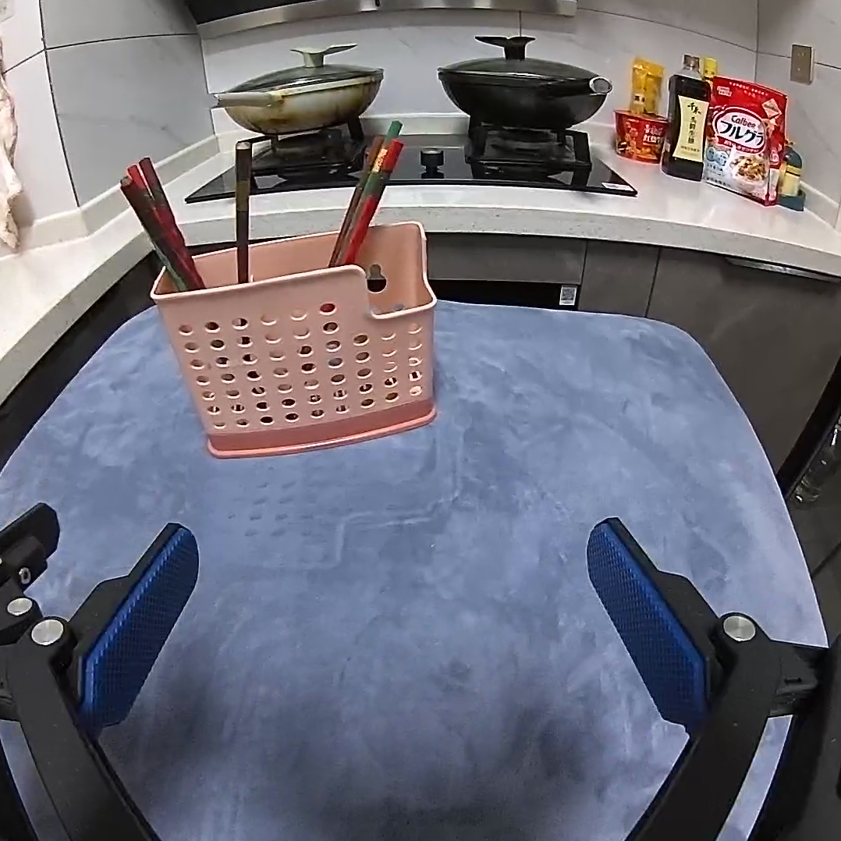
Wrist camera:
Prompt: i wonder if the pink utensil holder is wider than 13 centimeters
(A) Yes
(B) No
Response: (A) Yes

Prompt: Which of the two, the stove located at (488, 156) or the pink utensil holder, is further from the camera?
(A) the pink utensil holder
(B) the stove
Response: (B) the stove

